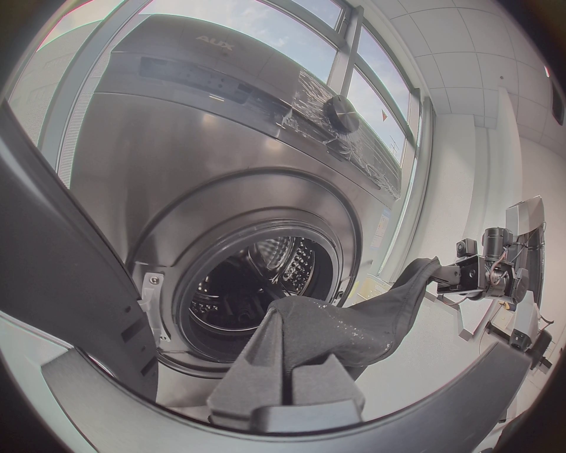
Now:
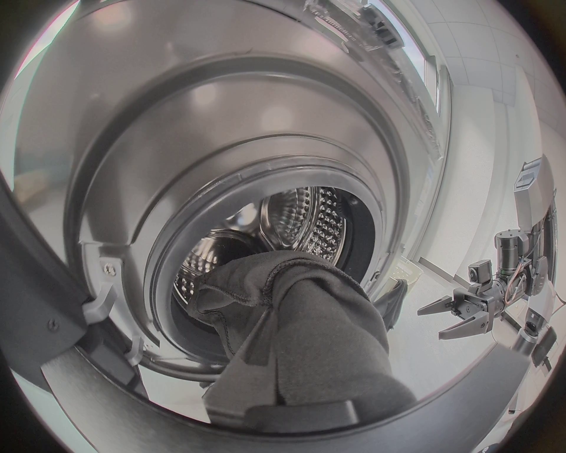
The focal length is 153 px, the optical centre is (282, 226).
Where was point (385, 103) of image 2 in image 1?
[340, 180]
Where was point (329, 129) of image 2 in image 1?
[297, 203]
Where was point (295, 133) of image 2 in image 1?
[275, 208]
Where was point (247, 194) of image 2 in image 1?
[245, 244]
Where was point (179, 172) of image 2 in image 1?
[209, 230]
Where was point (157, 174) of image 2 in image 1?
[196, 229]
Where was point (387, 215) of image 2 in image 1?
[344, 253]
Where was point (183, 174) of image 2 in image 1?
[211, 231]
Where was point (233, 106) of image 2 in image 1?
[241, 195]
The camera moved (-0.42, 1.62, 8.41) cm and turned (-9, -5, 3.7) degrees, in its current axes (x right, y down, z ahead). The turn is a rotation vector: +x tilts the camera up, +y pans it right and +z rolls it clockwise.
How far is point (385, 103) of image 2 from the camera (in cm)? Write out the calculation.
Same point in image 1: (340, 180)
Lens distortion: too large to triangulate
Depth by eye ≈ 10.8 cm
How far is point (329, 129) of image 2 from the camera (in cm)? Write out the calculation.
Same point in image 1: (297, 203)
Lens distortion: too large to triangulate
Depth by eye ≈ 11.1 cm
